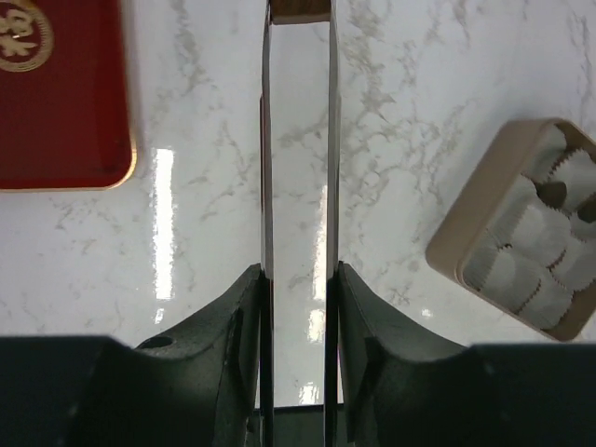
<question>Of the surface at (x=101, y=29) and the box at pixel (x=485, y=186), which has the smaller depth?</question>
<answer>The surface at (x=101, y=29).</answer>
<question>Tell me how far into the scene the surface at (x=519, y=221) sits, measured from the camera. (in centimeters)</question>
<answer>38.1 centimeters.</answer>
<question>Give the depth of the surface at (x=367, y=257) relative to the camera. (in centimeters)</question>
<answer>38.5 centimeters.</answer>
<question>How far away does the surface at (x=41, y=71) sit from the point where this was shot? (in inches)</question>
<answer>11.3 inches.</answer>
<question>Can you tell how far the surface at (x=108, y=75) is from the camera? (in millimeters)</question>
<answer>297 millimeters.</answer>
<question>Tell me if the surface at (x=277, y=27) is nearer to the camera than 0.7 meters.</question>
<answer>Yes.</answer>
